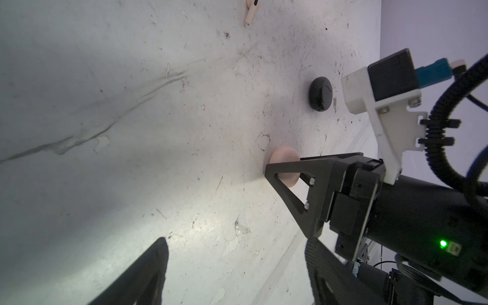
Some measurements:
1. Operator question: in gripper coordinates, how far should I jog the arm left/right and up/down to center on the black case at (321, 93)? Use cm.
right by 12.0, up by 4.3
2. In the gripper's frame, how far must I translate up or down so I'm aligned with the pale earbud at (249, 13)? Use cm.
up by 12.7
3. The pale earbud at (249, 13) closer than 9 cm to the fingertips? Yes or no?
No
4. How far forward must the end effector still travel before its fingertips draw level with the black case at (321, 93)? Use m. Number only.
0.200
